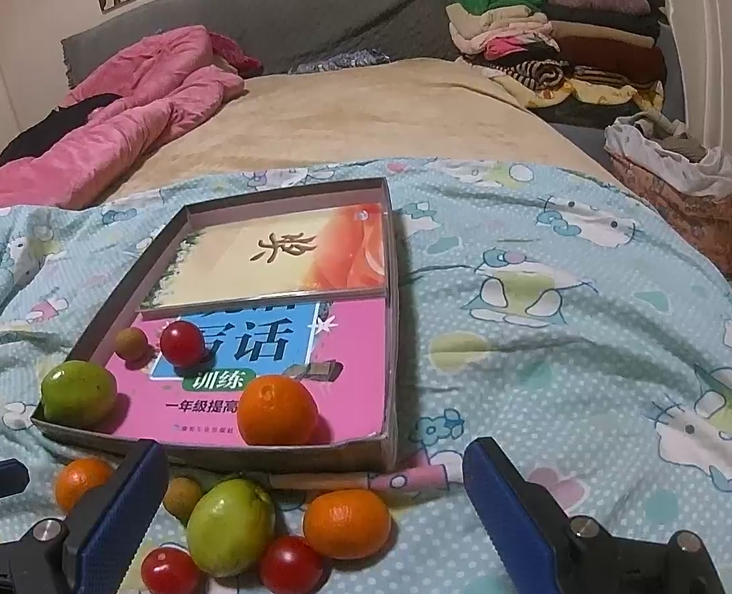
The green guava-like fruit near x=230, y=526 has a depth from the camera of 15 centimeters.
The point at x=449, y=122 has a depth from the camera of 69 centimeters.
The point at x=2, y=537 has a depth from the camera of 14 centimeters.
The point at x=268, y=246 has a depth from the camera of 35 centimeters.
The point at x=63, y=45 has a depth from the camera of 159 centimeters.
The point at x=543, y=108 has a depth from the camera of 129 centimeters.
